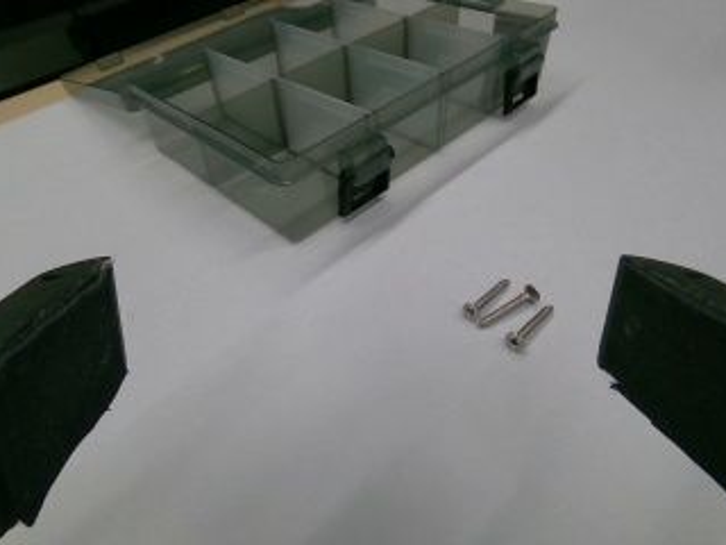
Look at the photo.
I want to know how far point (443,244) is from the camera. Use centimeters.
20.5 cm

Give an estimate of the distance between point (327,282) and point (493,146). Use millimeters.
123 mm

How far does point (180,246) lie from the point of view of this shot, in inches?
8.3 in

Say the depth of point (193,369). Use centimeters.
16.5 cm

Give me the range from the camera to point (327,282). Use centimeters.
19.2 cm

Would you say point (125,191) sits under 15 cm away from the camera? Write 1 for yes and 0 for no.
0

